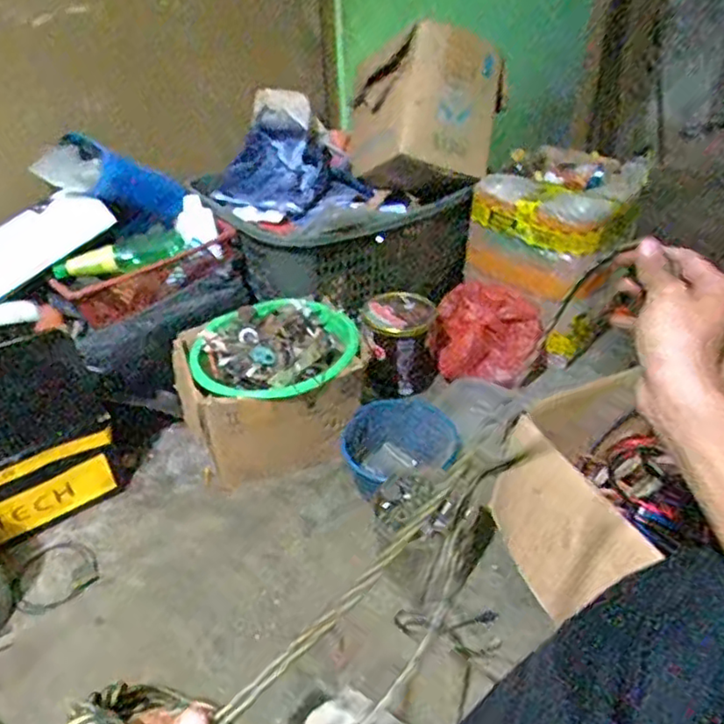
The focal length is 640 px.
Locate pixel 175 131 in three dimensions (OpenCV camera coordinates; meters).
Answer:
(-0.395, -0.487, 1.354)

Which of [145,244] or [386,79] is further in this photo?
[386,79]

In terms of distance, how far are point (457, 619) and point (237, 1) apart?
1.243 meters

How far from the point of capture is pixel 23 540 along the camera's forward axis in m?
0.992

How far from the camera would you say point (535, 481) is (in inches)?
34.32

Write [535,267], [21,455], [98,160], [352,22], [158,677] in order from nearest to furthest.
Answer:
[158,677]
[21,455]
[98,160]
[535,267]
[352,22]

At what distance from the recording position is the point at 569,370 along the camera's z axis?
3.864 ft

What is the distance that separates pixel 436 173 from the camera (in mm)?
1267

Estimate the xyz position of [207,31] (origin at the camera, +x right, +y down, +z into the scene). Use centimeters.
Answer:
(-31.8, -67.9, 131.8)

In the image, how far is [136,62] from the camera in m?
1.301

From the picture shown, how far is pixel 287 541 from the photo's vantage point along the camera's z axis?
985 mm

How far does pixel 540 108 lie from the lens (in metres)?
1.297

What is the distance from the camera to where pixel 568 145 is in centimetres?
137.8

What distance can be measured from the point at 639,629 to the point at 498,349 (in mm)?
786

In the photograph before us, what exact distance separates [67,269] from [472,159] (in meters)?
0.778

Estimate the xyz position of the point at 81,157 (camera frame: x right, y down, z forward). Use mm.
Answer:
(-482, -352, 1097)

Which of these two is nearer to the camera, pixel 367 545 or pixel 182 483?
pixel 367 545

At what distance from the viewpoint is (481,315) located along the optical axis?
4.037ft

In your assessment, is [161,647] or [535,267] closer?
[161,647]

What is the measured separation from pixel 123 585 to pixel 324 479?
35.1 cm

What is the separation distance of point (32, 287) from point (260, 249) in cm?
39.4

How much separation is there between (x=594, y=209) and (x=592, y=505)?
55.0 cm

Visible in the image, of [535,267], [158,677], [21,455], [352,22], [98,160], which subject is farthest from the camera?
[352,22]
